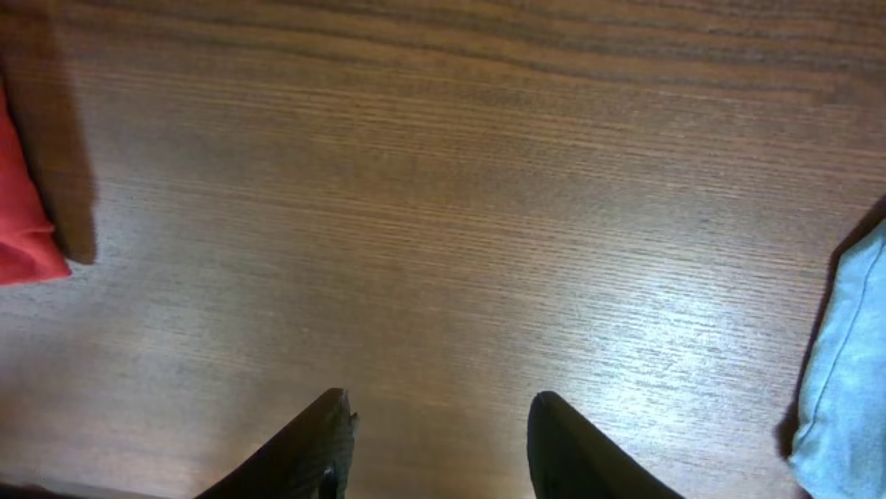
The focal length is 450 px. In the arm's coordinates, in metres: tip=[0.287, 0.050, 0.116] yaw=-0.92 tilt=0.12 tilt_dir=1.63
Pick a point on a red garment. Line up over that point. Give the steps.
Red garment: at (32, 262)
Going straight down, the gripper lands at: (467, 226)
Offset right in the image ≈ -0.228 m
Offset up in the image ≈ -0.026 m
Image right, in the arm's axes = (cos(yaw), sin(yaw)) = (cos(-0.92), sin(-0.92)) = (0.606, -0.796)
Image up, in the arm's axes = (-sin(yaw), cos(yaw)) = (0.796, 0.606)
Move = offset right × image right + offset up × image up = -0.228 × (0.606, -0.796) + (-0.026) × (0.796, 0.606) = (-0.159, 0.166) m
New position = tip + move = (0.287, 0.050) + (-0.159, 0.166) = (0.128, 0.216) m
Length of the move = √((-0.159)² + 0.166²) = 0.230 m
Lined up to begin with (within 0.02 m)? 0.230 ≥ 0.02, so no
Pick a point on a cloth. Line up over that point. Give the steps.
Cloth: at (838, 458)
Going straight down, the gripper lands at: (467, 226)
Offset right in the image ≈ 0.188 m
Offset up in the image ≈ -0.109 m
Image right, in the arm's axes = (cos(yaw), sin(yaw)) = (cos(-0.92), sin(-0.92)) = (0.606, -0.796)
Image up, in the arm's axes = (-sin(yaw), cos(yaw)) = (0.796, 0.606)
Move = offset right × image right + offset up × image up = 0.188 × (0.606, -0.796) + (-0.109) × (0.796, 0.606) = (0.027, -0.216) m
New position = tip + move = (0.287, 0.050) + (0.027, -0.216) = (0.314, -0.166) m
Length of the move = √(0.027² + (-0.216)²) = 0.218 m
Lined up to begin with (within 0.02 m)? 0.218 ≥ 0.02, so no
